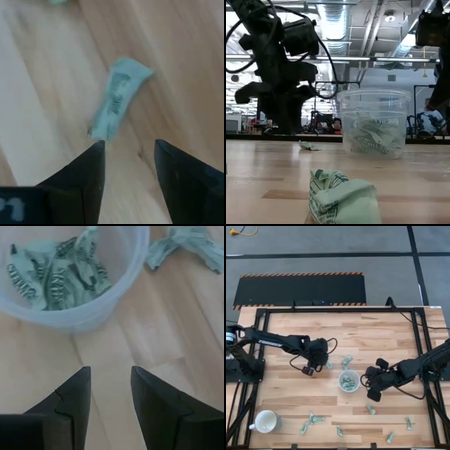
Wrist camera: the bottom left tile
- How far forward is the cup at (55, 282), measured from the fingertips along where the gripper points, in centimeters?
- 6.0 centimeters.
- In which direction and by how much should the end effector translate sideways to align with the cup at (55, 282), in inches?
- 1.5 inches left.
